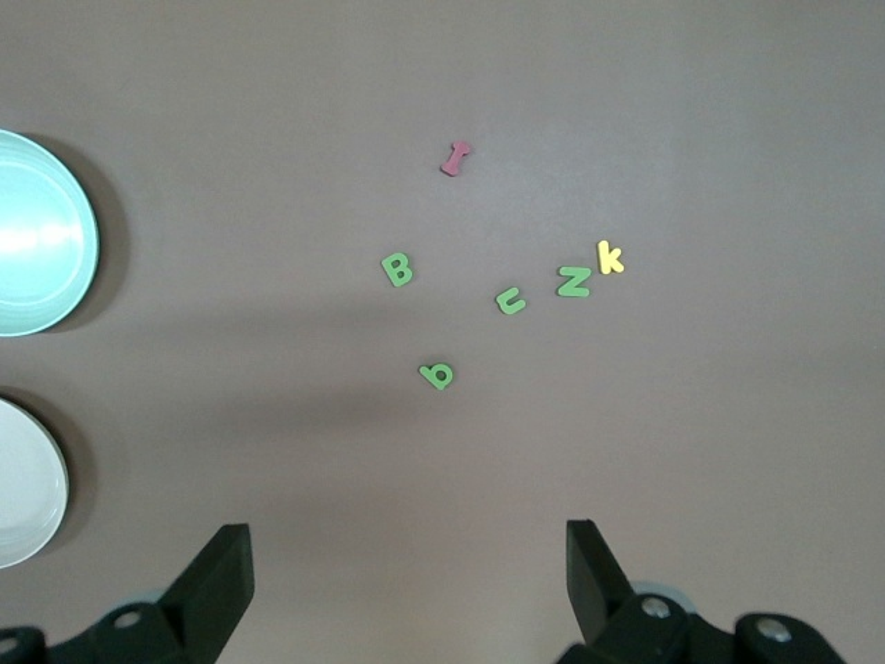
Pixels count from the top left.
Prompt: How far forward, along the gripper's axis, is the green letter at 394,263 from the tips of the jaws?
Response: 0.389 metres

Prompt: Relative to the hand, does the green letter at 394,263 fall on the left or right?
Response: left

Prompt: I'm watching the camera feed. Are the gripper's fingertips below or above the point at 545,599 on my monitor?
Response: above

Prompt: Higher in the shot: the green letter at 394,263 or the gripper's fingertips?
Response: the green letter at 394,263

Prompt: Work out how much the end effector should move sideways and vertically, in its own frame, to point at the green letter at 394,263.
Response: 0.037 metres left, 0.087 metres up

